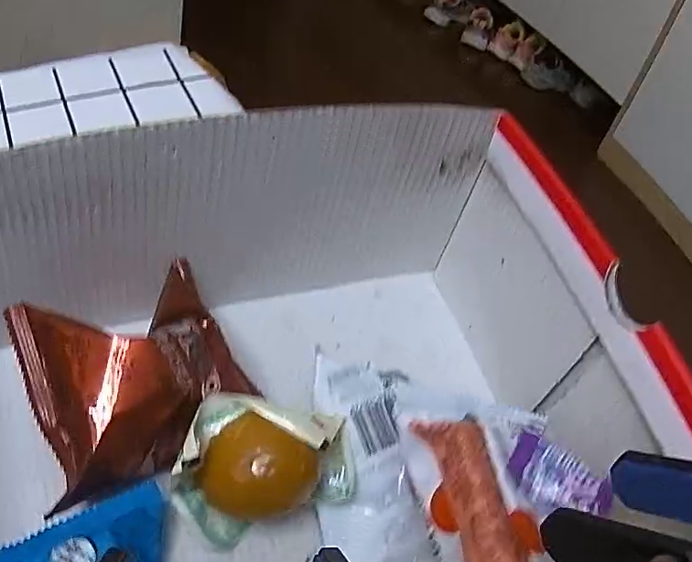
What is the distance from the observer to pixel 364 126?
0.271 meters

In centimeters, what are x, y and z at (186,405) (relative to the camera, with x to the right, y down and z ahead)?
(-5.5, 4.3, 22.9)

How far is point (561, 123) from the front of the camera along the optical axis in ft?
6.536

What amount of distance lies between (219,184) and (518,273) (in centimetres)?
13.3

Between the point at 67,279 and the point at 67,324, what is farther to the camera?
the point at 67,279

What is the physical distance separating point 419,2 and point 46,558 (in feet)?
7.672

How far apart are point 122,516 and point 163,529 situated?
0.110 feet

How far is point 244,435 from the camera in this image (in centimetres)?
23.2

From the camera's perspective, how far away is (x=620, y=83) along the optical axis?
1.788 metres

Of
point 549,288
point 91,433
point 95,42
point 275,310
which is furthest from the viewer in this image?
point 95,42

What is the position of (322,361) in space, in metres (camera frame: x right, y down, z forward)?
(-0.009, 0.031, 0.263)

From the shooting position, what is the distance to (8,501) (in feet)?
0.762

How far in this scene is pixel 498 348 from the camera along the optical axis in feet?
1.035

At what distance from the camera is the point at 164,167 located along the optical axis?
245mm

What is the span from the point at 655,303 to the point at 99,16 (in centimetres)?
137.3

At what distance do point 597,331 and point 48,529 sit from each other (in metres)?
0.216

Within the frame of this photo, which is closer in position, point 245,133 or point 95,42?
point 245,133

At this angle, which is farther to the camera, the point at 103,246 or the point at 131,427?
the point at 103,246

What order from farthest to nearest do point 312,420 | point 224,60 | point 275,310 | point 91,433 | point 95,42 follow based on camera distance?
point 224,60 → point 95,42 → point 275,310 → point 312,420 → point 91,433

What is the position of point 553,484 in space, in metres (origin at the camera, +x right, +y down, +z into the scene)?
(0.075, 0.069, 0.228)

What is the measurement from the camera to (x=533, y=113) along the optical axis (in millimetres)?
1984

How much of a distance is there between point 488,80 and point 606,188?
20.09 inches

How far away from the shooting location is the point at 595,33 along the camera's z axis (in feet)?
5.907
